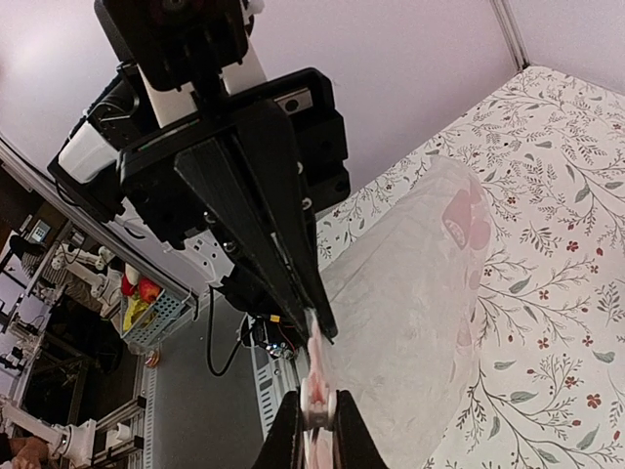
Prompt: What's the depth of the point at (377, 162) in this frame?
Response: 72.5cm

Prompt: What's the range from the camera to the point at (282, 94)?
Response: 13.7cm

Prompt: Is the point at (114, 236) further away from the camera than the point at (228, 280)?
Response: yes

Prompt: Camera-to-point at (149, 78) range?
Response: 8.7cm

